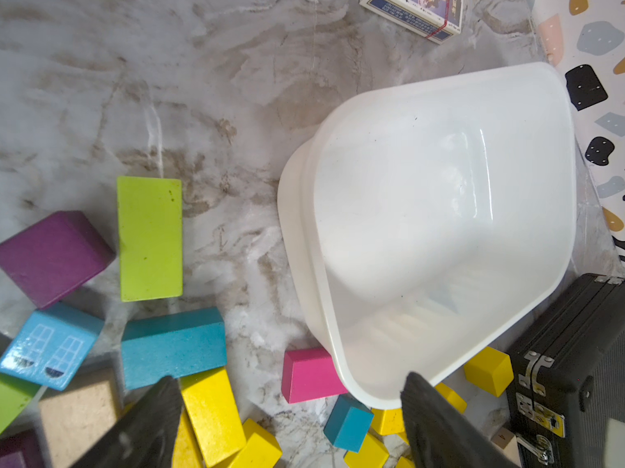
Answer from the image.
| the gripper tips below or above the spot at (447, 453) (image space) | Above. |
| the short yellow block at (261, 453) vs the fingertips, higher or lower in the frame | Lower. |
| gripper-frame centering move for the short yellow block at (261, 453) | 1.9 centimeters left, 11.2 centimeters down. |
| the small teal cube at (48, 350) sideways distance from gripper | 11.0 centimeters left. |
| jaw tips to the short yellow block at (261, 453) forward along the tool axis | 3.7 centimeters. |
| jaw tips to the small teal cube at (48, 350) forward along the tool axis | 2.7 centimeters. |
